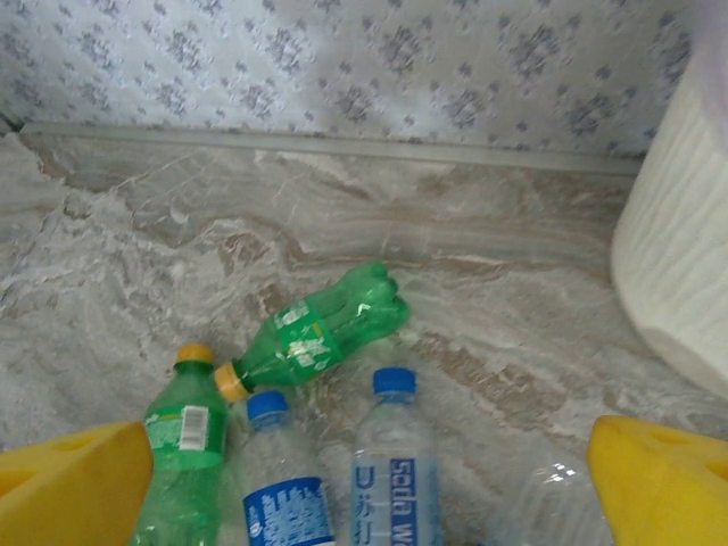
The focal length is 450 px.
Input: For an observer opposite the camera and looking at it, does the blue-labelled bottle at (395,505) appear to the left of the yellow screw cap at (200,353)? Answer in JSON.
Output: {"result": "yes"}
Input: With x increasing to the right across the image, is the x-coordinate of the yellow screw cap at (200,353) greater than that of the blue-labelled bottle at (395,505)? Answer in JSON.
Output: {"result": "no"}
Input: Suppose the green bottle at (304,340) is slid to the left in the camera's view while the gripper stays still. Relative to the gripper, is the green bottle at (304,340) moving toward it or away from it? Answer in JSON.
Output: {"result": "away from it"}
